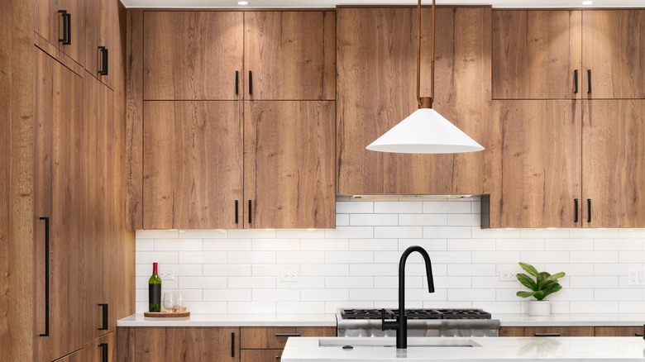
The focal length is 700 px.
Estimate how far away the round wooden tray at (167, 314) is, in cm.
434.0
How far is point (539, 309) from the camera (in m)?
4.51
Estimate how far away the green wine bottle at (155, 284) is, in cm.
449.2
